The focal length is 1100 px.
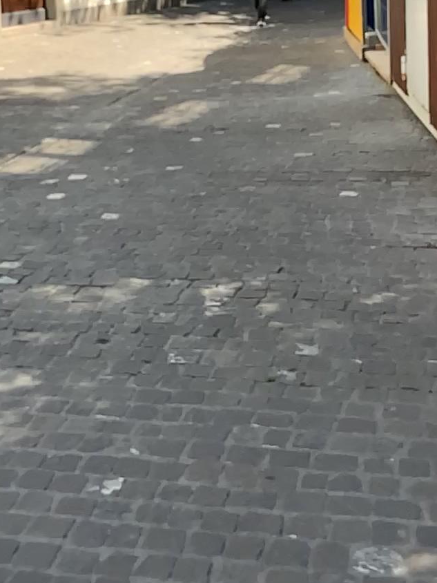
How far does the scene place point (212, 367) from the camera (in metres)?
3.58

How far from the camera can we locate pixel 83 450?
3058 mm

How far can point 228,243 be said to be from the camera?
4877 mm

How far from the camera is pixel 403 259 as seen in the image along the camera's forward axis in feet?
14.9

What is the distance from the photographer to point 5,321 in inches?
160

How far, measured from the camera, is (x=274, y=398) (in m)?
3.34

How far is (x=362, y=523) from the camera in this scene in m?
2.67

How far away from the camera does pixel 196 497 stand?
2804 millimetres
